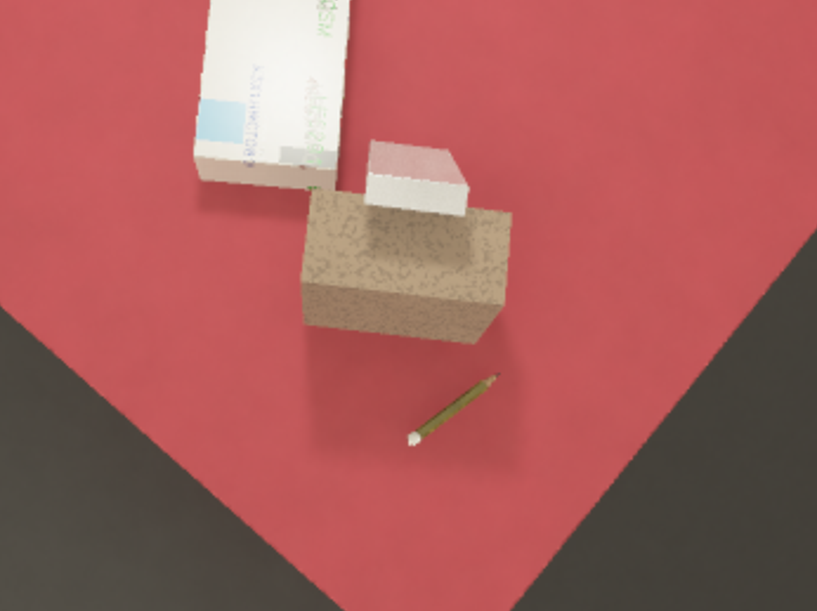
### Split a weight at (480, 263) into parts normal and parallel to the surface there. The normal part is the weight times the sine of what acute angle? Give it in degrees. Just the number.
90

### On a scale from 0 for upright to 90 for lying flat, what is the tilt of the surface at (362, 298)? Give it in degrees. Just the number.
1

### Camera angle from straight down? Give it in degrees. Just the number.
15

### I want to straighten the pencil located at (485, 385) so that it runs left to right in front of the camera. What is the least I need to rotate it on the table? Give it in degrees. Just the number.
38

